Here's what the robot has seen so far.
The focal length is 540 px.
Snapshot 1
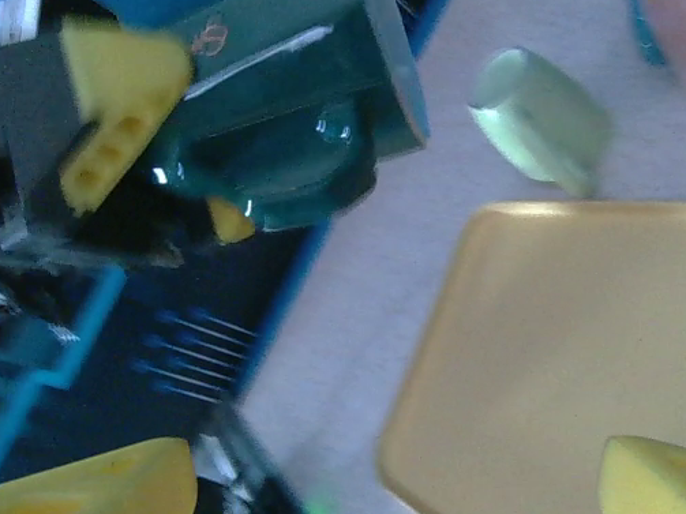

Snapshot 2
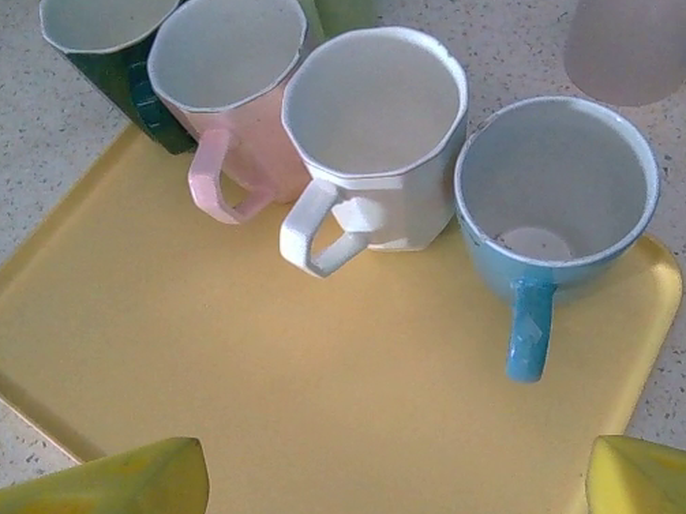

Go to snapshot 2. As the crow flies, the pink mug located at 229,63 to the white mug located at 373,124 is 9 centimetres.
